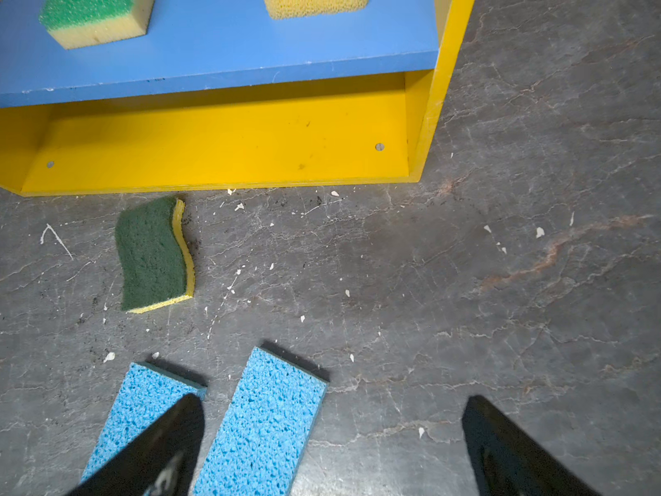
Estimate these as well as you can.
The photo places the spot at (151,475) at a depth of 70 millimetres.
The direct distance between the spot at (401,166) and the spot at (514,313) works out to 172 millimetres.
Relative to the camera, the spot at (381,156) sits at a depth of 302 millimetres.
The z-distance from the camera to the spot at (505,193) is 282 millimetres.
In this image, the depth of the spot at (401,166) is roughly 295 millimetres.
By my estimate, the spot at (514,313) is 249 millimetres from the camera.
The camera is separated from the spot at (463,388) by 239 millimetres.
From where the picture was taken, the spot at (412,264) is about 276 millimetres away.
